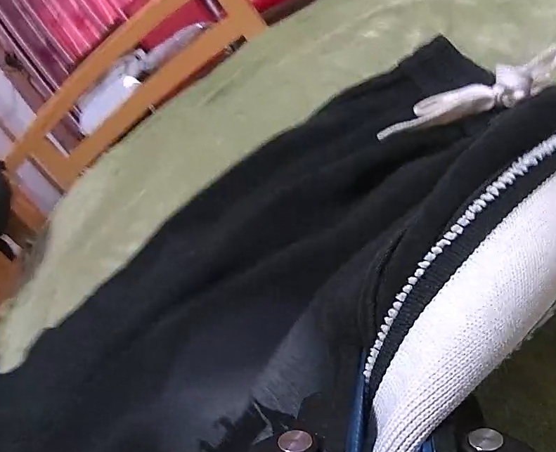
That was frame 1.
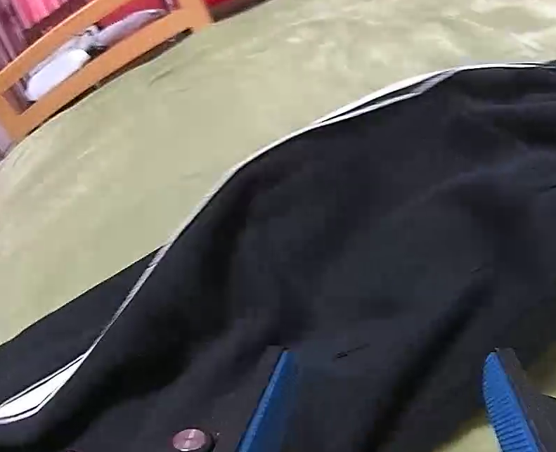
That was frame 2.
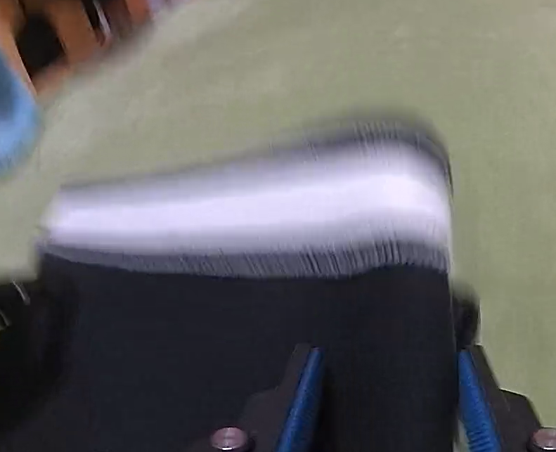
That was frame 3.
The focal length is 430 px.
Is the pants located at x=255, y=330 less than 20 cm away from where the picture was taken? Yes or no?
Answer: yes
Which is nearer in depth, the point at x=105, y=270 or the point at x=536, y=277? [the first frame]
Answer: point at x=536, y=277
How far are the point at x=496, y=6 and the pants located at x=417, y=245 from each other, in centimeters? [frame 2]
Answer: 55.5
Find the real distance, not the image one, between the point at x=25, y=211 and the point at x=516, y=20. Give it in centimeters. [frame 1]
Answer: 131.6
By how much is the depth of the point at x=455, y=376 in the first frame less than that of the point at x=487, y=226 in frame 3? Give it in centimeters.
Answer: 15.9
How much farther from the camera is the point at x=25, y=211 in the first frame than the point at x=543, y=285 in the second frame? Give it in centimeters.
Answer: 100.4
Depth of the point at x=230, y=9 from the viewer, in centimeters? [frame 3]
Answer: 85.8
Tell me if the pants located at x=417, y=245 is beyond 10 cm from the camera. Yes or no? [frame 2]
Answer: yes
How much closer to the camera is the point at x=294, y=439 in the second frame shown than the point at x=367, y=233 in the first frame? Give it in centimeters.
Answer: 7.3
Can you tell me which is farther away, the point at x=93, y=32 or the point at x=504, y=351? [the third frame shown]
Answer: point at x=93, y=32
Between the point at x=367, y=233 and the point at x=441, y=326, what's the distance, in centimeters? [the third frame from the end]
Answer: 16.6
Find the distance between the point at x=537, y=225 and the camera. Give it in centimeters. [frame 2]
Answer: 18.5
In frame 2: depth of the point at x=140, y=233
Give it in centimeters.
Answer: 46.5
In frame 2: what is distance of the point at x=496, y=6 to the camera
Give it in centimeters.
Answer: 56.2
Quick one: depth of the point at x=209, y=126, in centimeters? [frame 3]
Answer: 46.2
